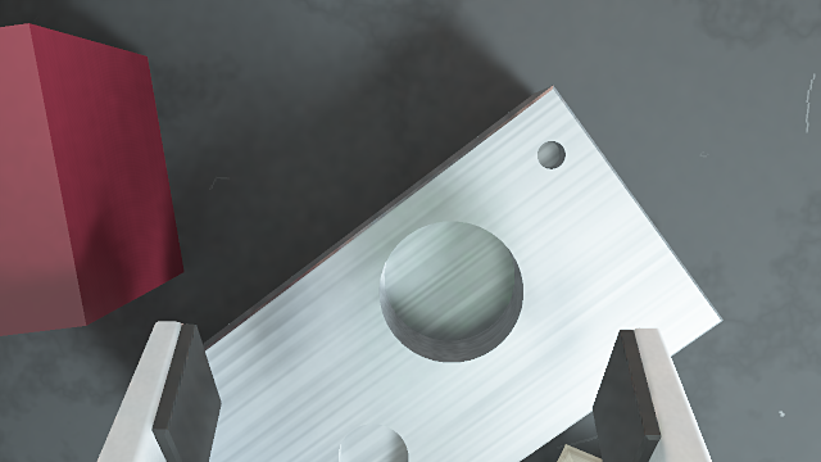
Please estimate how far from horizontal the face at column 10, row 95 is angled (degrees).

0

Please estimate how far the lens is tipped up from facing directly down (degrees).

8

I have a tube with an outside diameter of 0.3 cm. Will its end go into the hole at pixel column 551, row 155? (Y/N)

Y

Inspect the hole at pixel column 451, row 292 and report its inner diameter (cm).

2.7

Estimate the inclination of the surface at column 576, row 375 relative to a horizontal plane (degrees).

0

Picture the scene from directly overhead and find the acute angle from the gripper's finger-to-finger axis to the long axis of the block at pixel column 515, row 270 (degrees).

38

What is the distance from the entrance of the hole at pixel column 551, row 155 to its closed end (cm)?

0.6

